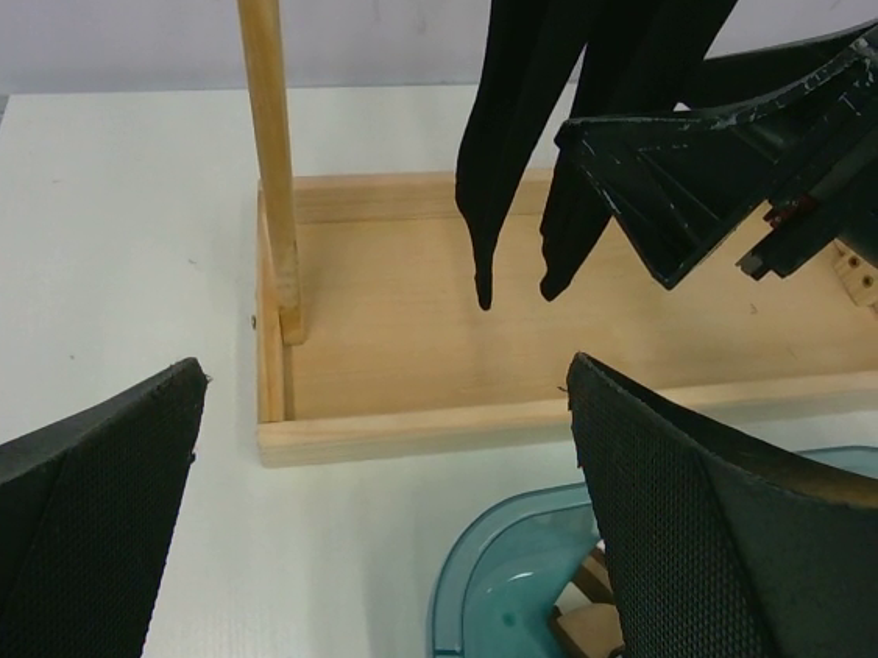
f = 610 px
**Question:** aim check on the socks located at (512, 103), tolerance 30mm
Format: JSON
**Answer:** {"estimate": false}

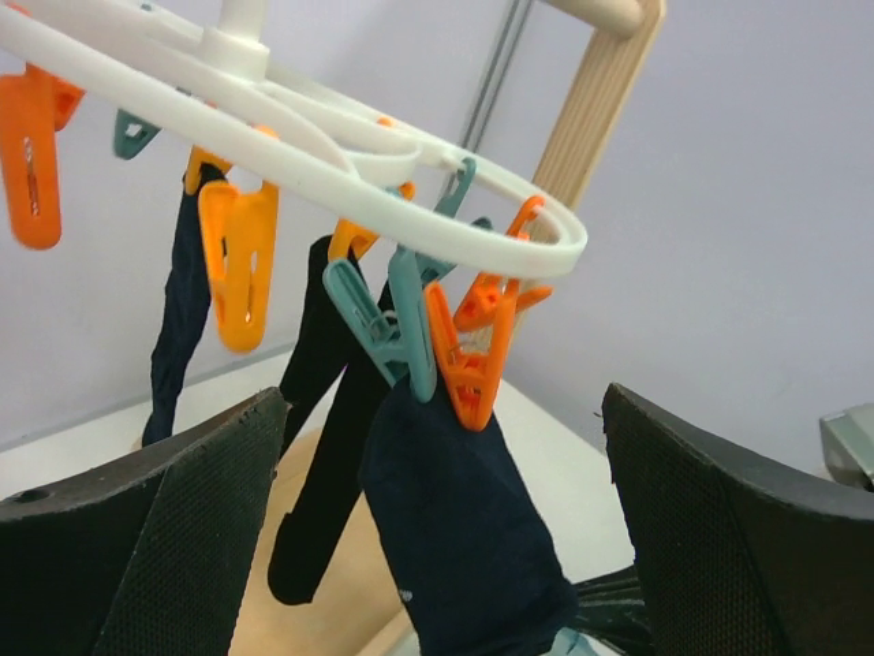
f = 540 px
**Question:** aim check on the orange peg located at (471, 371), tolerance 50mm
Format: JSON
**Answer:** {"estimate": true}

